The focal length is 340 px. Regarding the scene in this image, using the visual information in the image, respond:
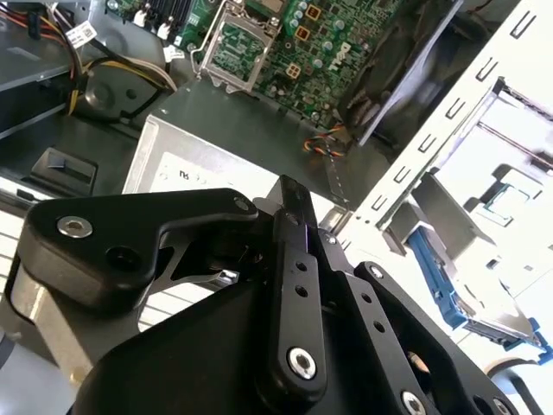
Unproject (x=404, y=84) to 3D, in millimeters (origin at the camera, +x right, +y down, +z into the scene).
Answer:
(72, -68, 188)

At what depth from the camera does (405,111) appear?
0.646 ft

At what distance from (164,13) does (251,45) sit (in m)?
0.078

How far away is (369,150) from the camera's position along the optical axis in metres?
0.261

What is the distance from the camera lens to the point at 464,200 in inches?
15.63

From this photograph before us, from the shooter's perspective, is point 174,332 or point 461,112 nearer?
point 174,332

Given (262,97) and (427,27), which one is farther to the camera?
(262,97)

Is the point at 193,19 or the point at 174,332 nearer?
the point at 174,332

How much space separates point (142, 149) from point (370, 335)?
181 millimetres

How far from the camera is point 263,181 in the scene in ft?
0.724

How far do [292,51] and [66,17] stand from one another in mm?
199

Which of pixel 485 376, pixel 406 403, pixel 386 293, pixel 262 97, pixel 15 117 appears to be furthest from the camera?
pixel 262 97

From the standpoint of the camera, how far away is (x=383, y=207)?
21.2 centimetres

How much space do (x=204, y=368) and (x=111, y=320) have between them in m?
0.022

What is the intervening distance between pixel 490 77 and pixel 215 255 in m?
0.164

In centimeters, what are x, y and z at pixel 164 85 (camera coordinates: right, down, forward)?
(-10.6, -11.6, 32.5)

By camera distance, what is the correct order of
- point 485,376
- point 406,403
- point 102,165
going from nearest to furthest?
1. point 406,403
2. point 485,376
3. point 102,165

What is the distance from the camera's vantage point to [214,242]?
10.5 cm

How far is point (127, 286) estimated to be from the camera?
0.214 feet

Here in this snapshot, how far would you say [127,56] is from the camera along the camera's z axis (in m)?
0.323

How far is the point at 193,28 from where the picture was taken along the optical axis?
302 mm

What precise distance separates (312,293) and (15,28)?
354mm

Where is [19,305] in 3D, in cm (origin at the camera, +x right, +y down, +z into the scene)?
(-5.5, 2.1, 7.3)
